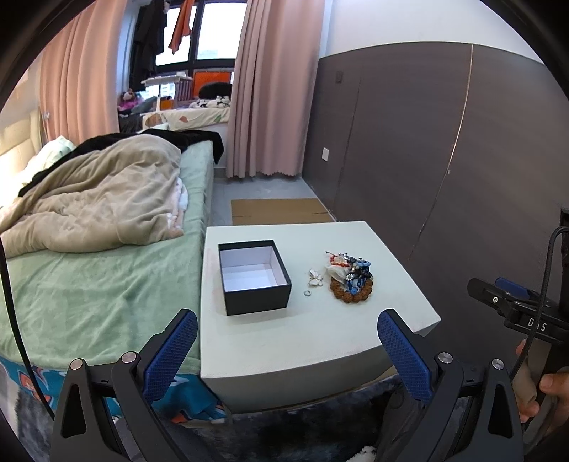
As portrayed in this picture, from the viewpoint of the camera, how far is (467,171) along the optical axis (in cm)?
51.9

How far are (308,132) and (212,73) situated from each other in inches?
53.77

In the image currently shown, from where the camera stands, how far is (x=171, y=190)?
0.62 m

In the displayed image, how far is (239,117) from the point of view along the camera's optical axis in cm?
146.7

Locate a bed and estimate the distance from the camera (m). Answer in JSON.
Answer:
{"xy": [100, 284], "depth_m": 0.323}

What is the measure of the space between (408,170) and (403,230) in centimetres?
26.8

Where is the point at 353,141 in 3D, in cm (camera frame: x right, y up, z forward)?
(40.8, 63.5, 117.4)

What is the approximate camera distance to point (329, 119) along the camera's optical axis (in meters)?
1.41

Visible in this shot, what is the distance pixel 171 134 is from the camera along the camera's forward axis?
1084 mm

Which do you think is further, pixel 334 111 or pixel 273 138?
pixel 273 138

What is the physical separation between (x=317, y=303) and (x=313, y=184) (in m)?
1.57

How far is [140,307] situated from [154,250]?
0.511 ft

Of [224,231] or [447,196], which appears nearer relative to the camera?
[224,231]

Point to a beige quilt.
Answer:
(95,203)

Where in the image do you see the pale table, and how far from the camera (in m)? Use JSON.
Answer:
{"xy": [270, 348], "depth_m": 0.298}

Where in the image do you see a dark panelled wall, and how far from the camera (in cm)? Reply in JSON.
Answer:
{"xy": [444, 160], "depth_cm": 60.8}

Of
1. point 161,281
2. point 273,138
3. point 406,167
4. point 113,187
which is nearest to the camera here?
point 161,281

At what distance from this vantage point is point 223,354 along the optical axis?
0.28 metres

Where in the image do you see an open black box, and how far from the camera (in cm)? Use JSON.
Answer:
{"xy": [253, 277], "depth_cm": 40.8}

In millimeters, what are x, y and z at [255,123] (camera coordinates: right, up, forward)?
(-246, 981, 1534)

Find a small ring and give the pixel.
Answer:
[307, 293]

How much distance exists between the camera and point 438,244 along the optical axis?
2.271ft

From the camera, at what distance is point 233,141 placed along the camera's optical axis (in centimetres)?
157.5
